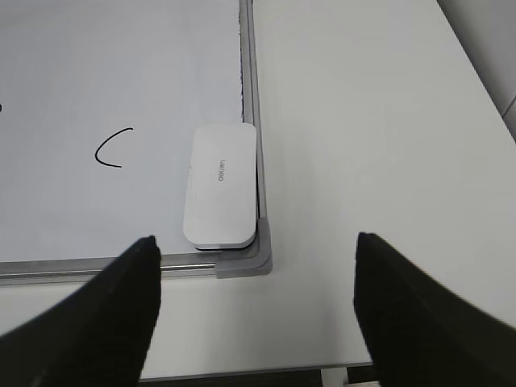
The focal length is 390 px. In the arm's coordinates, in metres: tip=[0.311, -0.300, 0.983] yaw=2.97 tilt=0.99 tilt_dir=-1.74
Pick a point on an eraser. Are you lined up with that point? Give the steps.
Eraser: at (219, 185)
Spot straight below the gripper: (252, 360)
Gap right in the picture ~ -0.029 m
Gap up in the picture ~ 0.140 m
Picture right, in the arm's axes = (cos(yaw), sin(yaw)) = (cos(2.97), sin(2.97)) = (-0.985, 0.171)
Picture up, in the arm's axes = (-sin(yaw), cos(yaw)) = (-0.171, -0.985)
Move = gap right * picture right + gap up * picture up = -0.029 * (-0.985, 0.171) + 0.140 * (-0.171, -0.985) = (0.005, -0.143) m
Goal = tip + move = (0.311, -0.300) + (0.005, -0.143) = (0.316, -0.443) m
Distance to move = sqrt(0.005**2 + (-0.143)**2) = 0.143 m
Lined up (within 0.02 m)? 0.143 >= 0.02, so no
